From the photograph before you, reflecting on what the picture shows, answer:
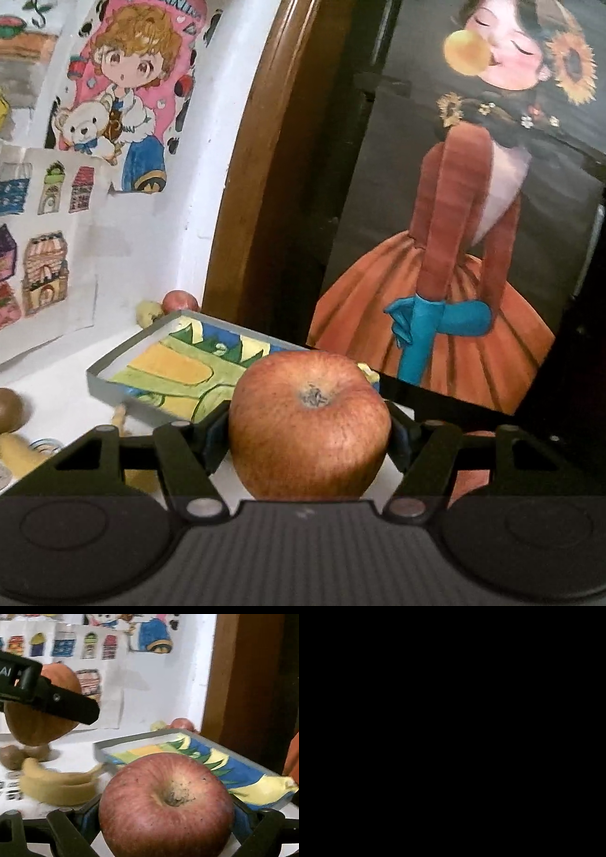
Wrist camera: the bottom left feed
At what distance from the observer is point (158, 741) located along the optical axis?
2.070ft

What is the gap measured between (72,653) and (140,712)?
248 mm

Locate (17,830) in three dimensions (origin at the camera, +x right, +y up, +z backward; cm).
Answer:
(-4.5, -3.1, -7.0)

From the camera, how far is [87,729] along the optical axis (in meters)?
0.619

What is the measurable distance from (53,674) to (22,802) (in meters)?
0.293

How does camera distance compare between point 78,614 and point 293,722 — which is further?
point 293,722

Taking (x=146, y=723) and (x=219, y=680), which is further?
(x=146, y=723)

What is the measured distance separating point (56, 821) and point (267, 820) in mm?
77

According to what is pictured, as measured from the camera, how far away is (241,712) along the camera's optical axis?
656 mm

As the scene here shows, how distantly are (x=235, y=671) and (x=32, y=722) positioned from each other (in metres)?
0.557

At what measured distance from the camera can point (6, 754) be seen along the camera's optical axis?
0.429 metres

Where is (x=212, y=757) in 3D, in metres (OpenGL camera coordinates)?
(0.147, -0.052, -0.562)

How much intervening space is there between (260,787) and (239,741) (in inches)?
10.34

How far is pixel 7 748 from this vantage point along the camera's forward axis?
435 mm

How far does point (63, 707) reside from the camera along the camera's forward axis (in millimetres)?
143

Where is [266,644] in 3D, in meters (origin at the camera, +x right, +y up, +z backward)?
(0.331, 0.262, -0.614)

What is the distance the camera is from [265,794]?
425 millimetres

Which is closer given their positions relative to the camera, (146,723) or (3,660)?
(3,660)

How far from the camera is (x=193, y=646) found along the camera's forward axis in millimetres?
677

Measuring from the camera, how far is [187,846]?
0.088 m

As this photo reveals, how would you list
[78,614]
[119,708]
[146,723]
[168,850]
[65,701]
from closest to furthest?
[168,850], [65,701], [78,614], [119,708], [146,723]

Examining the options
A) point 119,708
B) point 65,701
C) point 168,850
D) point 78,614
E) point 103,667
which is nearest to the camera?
point 168,850

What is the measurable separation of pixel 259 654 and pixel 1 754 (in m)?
0.682
